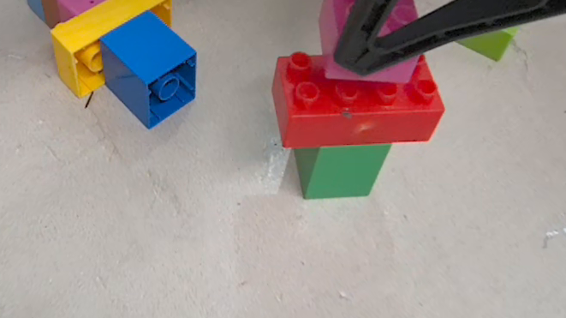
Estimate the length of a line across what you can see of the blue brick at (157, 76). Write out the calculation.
Physical size ≈ 4.9 cm
Edge pixels: (114, 30), (185, 105)
Apparent size = sqrt((185 - 114)^2 + (105 - 30)^2) = 103 px
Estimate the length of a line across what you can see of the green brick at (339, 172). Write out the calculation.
Physical size ≈ 3.5 cm
Edge pixels: (300, 174), (379, 170)
Apparent size = sqrt((379 - 300)^2 + (174 - 170)^2) = 79 px
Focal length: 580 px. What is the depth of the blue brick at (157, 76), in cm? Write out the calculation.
Distance from the camera = focal length * physical size / apparent size = 580 * 4.9 / 103 = 27.6 cm
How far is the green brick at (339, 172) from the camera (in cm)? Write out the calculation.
Distance from the camera = focal length * physical size / apparent size = 580 * 3.5 / 79 = 25.7 cm
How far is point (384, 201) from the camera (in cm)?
26.2
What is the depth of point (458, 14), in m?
0.188
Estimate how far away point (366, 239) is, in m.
0.252
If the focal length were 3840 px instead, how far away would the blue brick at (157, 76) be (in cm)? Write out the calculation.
Distance from the camera = focal length * physical size / apparent size = 3840 * 4.9 / 103 = 182.7 cm
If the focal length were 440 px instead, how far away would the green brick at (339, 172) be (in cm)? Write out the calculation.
Distance from the camera = focal length * physical size / apparent size = 440 * 3.5 / 79 = 19.5 cm
